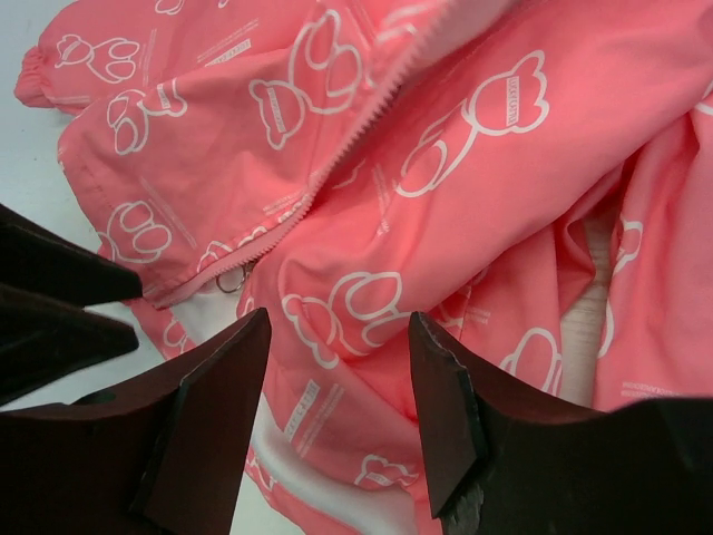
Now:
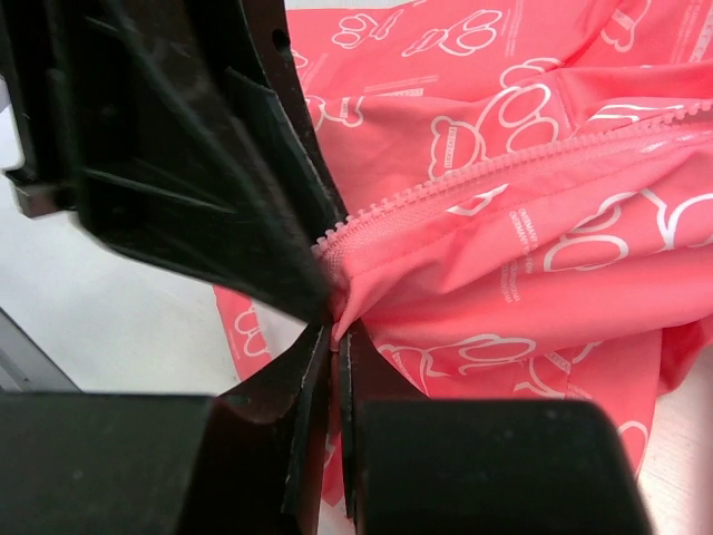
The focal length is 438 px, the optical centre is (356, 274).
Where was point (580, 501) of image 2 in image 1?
on the gripper
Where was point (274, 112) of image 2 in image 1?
moved
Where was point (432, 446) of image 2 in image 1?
on the gripper
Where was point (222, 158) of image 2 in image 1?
moved
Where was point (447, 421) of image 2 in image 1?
on the gripper
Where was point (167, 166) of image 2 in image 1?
out of view
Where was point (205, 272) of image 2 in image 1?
moved
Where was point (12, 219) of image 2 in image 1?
out of view
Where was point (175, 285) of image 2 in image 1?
hidden
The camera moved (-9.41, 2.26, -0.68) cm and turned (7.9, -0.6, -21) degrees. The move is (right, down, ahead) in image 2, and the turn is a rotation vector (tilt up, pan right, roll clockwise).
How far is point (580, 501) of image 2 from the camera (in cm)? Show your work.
In image 1: it moves with the camera, so can't triangulate
Estimated depth ≈ 2.8 cm
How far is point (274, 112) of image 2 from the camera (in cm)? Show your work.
In image 1: it moved, so can't triangulate
Estimated depth ≈ 12.5 cm
